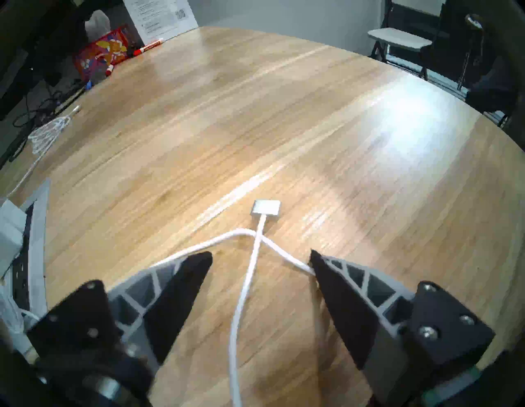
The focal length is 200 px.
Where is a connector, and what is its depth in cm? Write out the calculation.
Pixel: (266, 207)
Opposite edges: (252, 207), (279, 208)
Size in pixels = √((279 − 252)² + (208 − 207)²) = 27 px
True size ≈ 1.9 cm
Distance = focal length × true size / size in pixels = 200 × 1.9 / 27 = 14.1 cm
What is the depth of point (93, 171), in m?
0.220
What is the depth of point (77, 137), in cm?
29.6
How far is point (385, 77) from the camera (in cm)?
22.6
